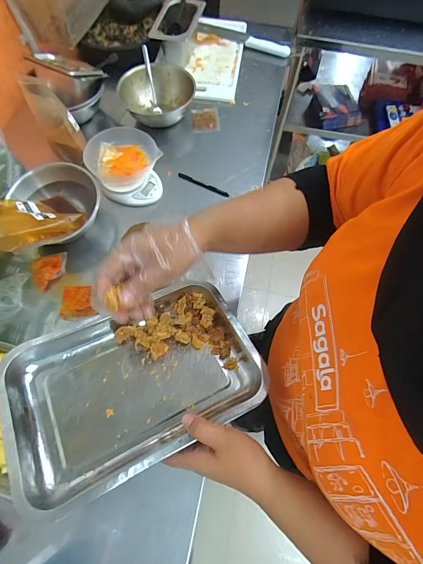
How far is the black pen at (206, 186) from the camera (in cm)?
76.3
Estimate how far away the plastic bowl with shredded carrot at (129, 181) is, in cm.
73.4
